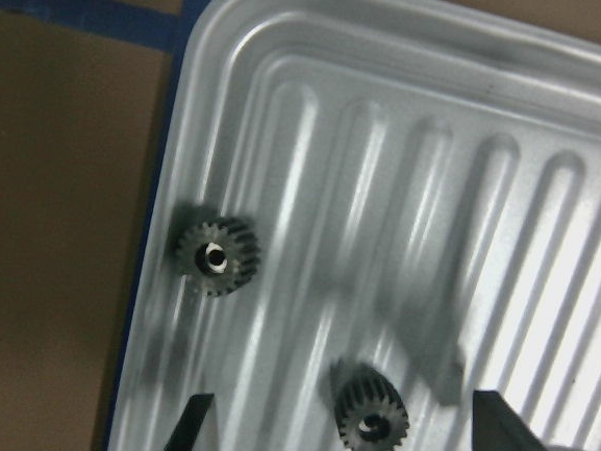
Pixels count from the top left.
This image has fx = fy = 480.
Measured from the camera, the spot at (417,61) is 0.134 metres away.
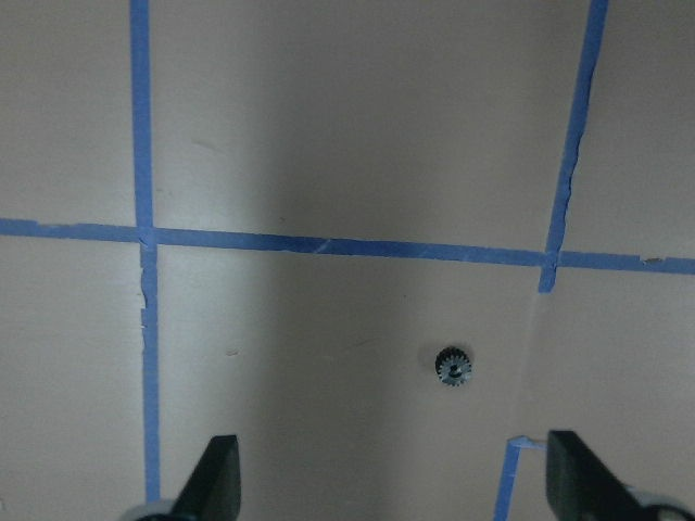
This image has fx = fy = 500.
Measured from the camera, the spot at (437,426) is 0.333 metres away.
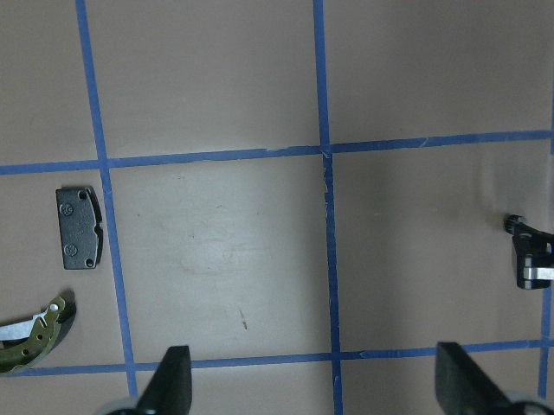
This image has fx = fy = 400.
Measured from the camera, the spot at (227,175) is 0.432 metres away.
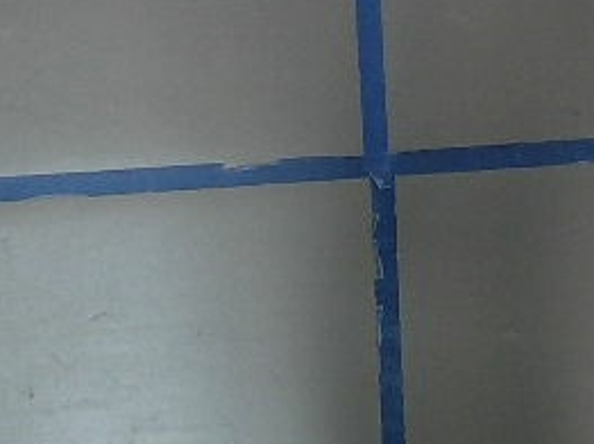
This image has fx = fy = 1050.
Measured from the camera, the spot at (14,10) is 0.425 metres away.
